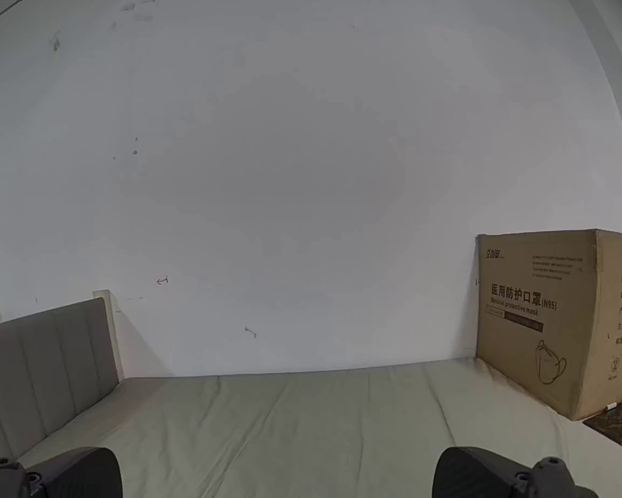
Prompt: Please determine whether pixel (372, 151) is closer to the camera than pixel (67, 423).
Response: nope

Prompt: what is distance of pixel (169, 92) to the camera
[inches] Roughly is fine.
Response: 44 inches

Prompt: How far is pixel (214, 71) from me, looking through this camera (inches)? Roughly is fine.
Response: 44 inches

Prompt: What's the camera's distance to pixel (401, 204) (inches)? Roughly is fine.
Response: 45 inches

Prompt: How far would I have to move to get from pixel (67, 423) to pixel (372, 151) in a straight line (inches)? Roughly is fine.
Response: 56 inches

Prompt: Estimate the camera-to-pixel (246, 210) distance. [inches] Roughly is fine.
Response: 44 inches

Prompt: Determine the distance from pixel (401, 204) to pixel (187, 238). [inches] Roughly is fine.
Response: 32 inches

